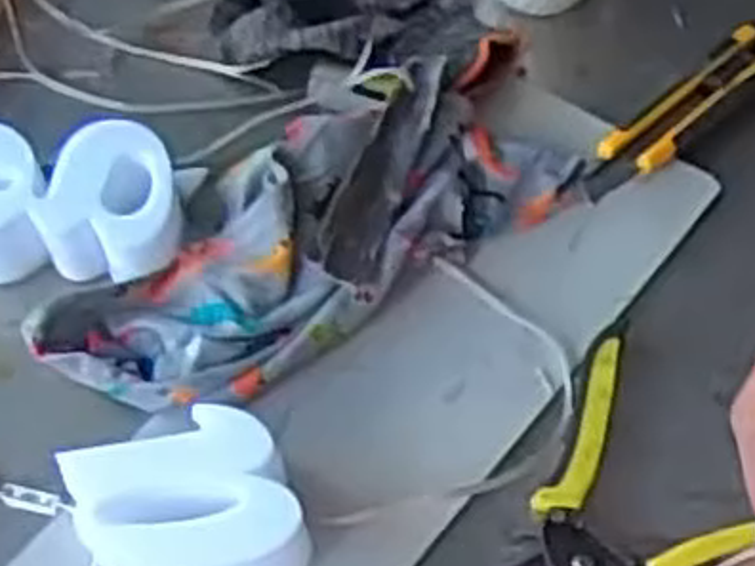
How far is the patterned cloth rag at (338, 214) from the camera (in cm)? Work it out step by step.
Edges: (30, 351), (473, 70)
Physical size ≈ 24.6 cm
Size in pixels = √((473 - 30)² + (351 - 70)²) = 525 px
Focal length ≈ 1370 px
Depth = focal length · physical size / size in pixels = 1370 · 24.6 / 525 = 64.2 cm
